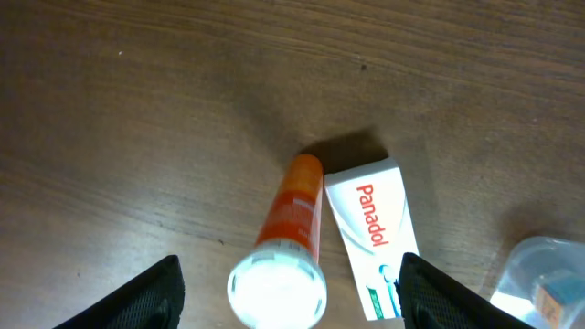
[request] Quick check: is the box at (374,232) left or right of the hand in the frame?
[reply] right
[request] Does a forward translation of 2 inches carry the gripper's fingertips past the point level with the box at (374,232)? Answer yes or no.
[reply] no
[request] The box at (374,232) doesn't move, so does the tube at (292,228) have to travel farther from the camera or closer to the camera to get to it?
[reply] farther
